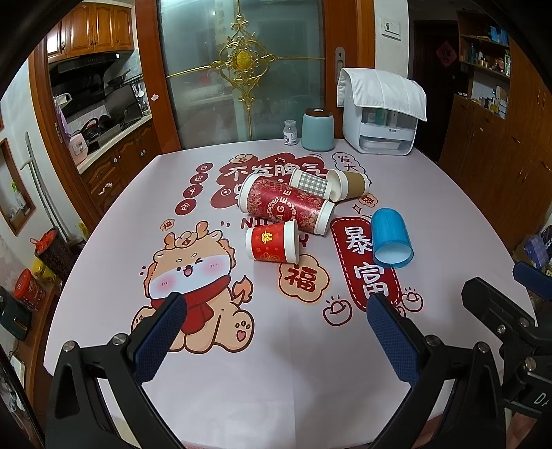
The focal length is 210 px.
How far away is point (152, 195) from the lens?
1.791 feet

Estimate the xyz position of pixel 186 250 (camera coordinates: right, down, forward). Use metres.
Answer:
(-0.172, 0.032, 0.386)

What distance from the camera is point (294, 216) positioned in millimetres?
369

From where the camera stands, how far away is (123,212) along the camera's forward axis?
1.642 ft

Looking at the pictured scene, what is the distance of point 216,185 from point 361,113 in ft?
1.626

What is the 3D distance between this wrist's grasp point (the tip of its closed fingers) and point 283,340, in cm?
17.2

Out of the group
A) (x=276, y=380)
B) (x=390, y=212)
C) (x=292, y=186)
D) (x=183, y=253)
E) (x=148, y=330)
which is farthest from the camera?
(x=292, y=186)

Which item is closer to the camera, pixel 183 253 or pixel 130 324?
pixel 130 324

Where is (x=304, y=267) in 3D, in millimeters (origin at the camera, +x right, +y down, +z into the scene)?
(49, 56, 347)

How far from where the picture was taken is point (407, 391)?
185 millimetres

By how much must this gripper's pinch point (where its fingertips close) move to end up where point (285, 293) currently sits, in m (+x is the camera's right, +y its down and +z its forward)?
(0.017, 0.055, 0.185)

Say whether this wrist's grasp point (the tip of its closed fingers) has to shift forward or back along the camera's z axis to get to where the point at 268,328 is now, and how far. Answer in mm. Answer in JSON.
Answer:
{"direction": "forward", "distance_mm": 146}

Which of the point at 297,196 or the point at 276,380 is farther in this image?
the point at 297,196

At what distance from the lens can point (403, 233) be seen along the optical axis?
308 mm

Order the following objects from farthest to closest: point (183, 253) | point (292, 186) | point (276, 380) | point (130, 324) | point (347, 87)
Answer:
point (347, 87) > point (292, 186) > point (183, 253) > point (130, 324) > point (276, 380)

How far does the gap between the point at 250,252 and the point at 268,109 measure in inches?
25.79

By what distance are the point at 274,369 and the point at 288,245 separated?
0.580ft

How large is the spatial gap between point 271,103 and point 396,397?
914 millimetres

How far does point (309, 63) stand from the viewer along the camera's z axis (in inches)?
23.38

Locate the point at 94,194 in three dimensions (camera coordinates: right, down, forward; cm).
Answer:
(-125.9, -27.4, 105.9)

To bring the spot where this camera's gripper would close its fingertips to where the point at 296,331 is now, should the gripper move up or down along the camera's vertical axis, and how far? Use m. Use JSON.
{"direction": "down", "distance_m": 0.100}

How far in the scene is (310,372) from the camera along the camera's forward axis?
229mm

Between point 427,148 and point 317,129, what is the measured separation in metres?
2.785

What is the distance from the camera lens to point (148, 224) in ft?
1.482

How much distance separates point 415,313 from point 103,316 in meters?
0.547

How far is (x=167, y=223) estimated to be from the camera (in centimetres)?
44.9

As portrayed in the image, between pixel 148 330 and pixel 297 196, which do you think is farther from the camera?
pixel 297 196
